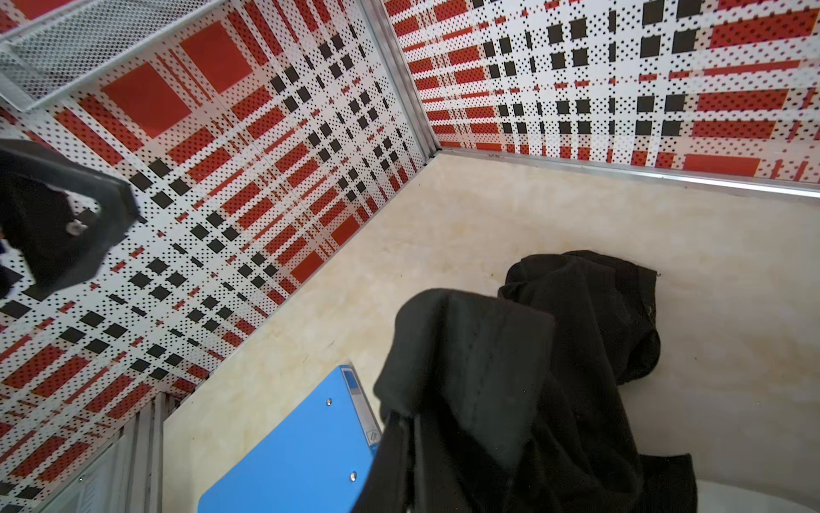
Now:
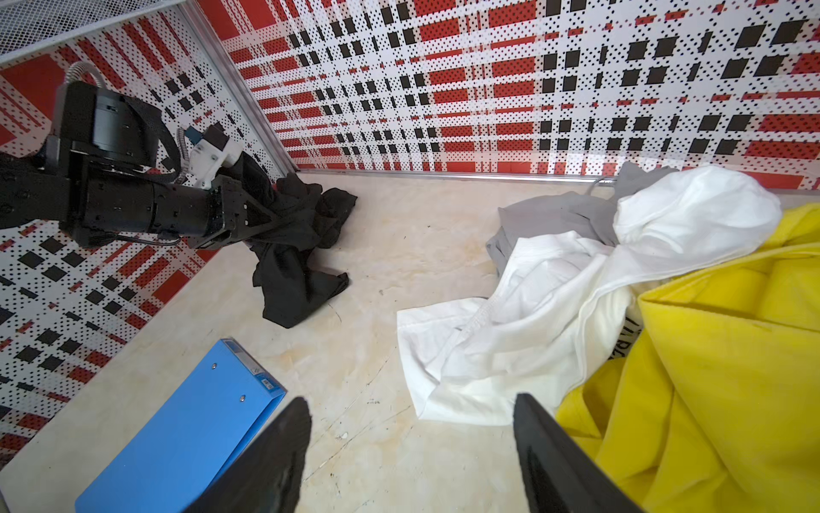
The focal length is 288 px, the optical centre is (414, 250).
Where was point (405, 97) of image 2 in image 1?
[642, 42]
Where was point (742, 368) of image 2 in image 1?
out of view
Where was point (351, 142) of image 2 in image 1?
[518, 117]
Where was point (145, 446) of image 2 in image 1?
[256, 472]
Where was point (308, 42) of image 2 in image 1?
out of view
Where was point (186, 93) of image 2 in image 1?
[338, 58]
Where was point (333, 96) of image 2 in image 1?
[509, 50]
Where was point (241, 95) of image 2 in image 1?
[392, 57]
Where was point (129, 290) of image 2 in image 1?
[272, 267]
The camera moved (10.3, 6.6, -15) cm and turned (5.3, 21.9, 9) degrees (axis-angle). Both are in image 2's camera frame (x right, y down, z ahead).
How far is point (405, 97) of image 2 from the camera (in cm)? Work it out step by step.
Match in image 1: (642, 42)
Lens distortion: small, but non-square pixels can throw off triangulation
Estimated depth ≈ 58.1 cm
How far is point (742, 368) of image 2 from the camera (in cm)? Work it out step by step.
Match in image 1: out of view, so can't triangulate
Estimated depth ≈ 16.7 cm
